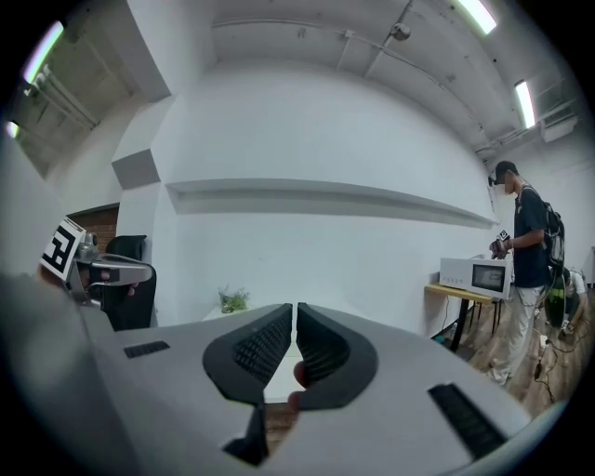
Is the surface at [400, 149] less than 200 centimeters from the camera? Yes.
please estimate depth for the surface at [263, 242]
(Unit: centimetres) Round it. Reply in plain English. The depth is 83 centimeters.
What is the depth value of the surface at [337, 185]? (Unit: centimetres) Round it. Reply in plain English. I'd estimate 81 centimeters.
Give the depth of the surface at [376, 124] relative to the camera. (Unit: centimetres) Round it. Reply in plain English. The camera is 91 centimeters from the surface at [376, 124].
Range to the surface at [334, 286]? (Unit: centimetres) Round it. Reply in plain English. 87 centimeters or so.
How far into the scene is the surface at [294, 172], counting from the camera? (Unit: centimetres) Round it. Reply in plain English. It's about 74 centimeters away.
